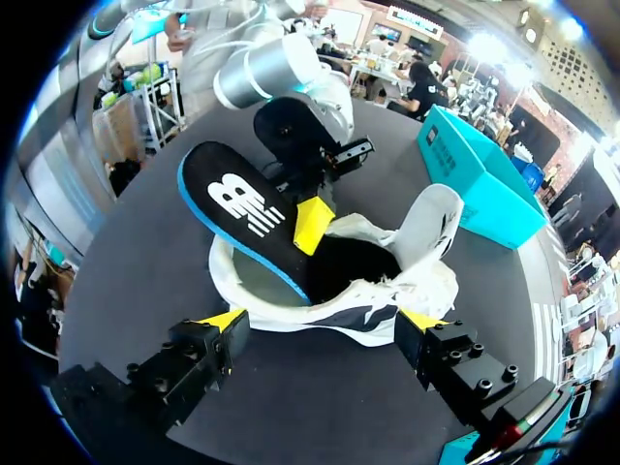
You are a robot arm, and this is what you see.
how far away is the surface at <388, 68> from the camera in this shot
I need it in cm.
165.9cm
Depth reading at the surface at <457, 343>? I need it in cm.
6.0cm
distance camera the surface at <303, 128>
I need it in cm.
17.7cm
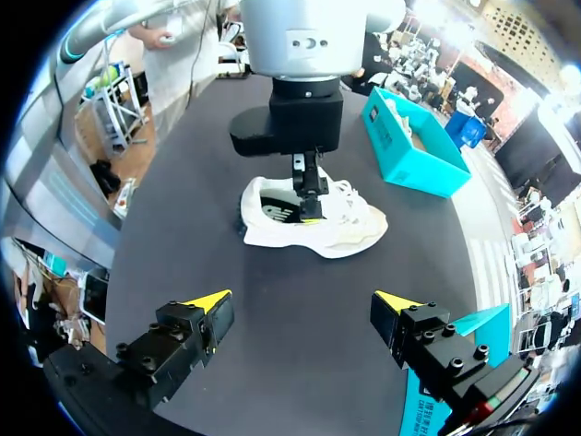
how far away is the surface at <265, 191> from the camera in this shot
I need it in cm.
32.4cm
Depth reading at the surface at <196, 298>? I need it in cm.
29.1cm
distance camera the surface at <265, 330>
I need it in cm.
28.5cm
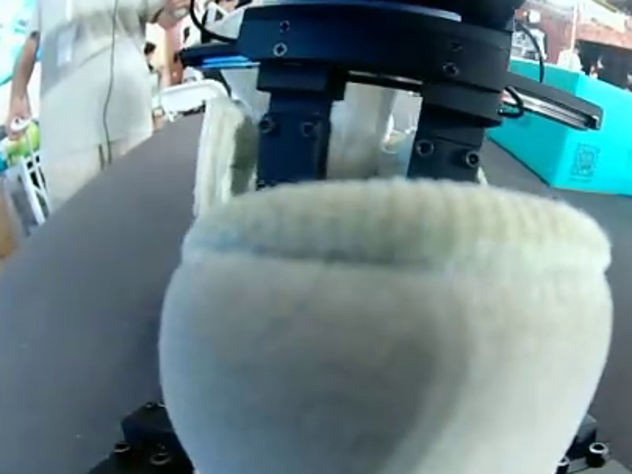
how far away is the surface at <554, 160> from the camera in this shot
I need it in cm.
29.5cm
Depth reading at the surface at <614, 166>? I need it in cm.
27.4cm
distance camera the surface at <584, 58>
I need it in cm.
316.4cm
